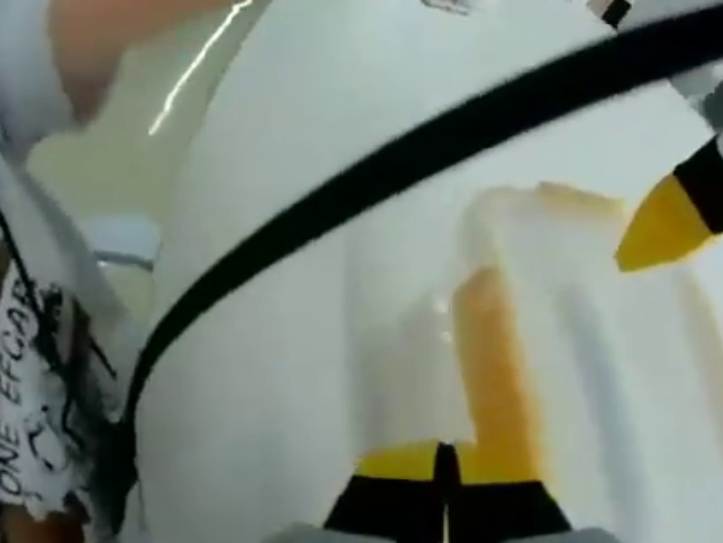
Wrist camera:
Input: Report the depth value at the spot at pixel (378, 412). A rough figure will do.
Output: 0.15 metres
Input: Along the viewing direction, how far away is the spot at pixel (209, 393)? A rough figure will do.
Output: 0.15 metres
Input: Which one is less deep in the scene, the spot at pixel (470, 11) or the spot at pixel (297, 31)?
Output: the spot at pixel (297, 31)
